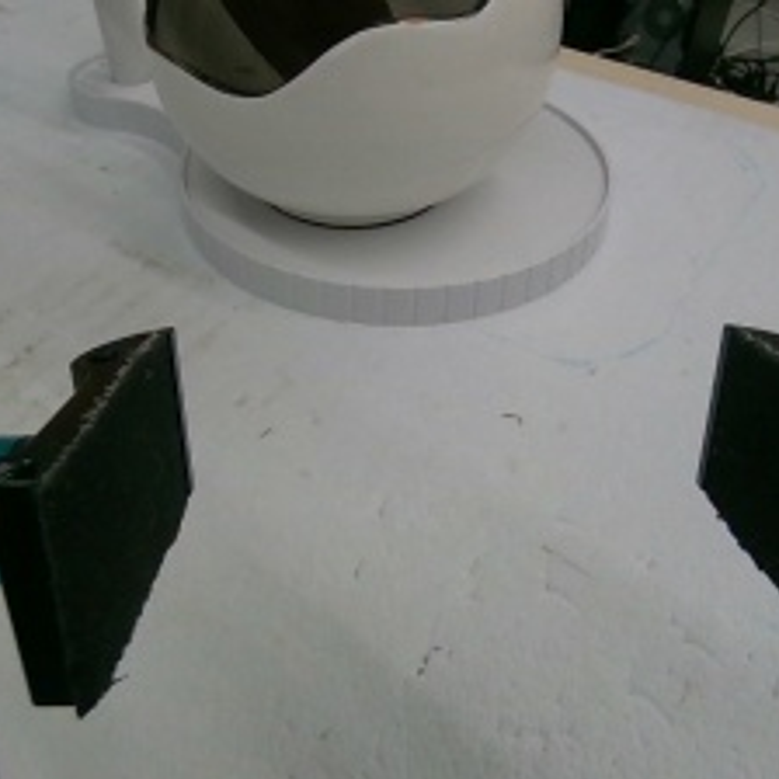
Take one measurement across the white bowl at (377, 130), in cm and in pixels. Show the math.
Real size ~ 11.2 cm
Edge pixels: (191, 148), (545, 96)
Size in pixels = sqrt((545 - 191)**2 + (148 - 96)**2) = 358 px
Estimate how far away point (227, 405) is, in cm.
22.4
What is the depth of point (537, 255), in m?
0.255
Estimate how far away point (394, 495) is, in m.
0.202
